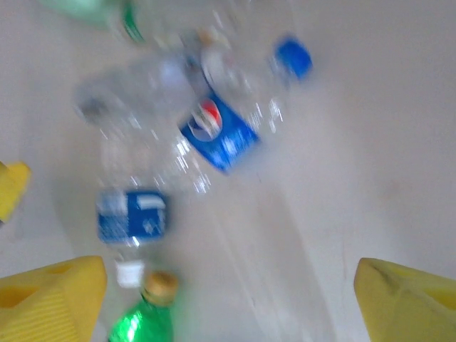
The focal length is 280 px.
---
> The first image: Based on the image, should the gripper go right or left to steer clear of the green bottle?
right
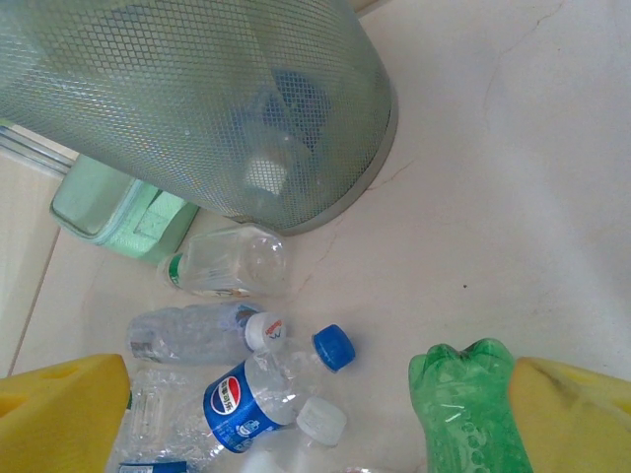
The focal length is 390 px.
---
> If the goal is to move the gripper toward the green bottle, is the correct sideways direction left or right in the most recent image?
right
